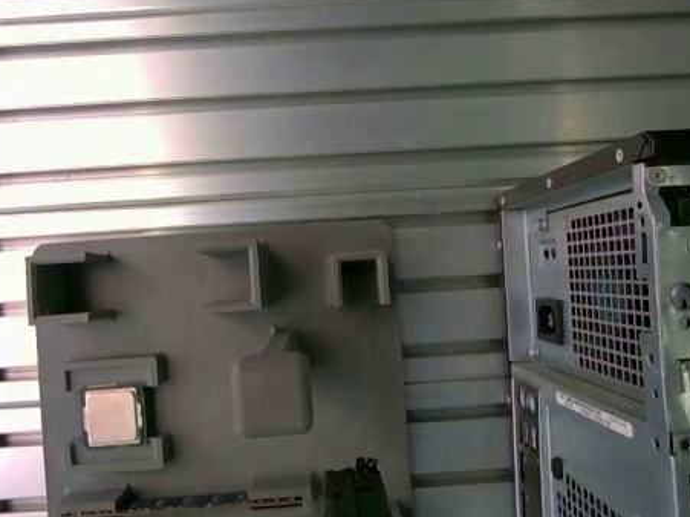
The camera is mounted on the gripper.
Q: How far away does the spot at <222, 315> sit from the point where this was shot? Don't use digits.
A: thirty-six centimetres
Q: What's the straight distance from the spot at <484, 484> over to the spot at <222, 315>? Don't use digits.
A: nineteen centimetres
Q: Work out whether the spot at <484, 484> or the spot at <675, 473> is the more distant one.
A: the spot at <484, 484>
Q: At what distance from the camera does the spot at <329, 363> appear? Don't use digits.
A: thirty-six centimetres
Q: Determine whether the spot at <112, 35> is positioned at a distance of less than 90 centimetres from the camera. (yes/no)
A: yes
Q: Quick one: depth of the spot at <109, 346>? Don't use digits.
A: thirty-six centimetres
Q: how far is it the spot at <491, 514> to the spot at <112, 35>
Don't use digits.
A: thirty-eight centimetres
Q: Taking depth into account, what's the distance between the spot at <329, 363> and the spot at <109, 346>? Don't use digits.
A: thirteen centimetres
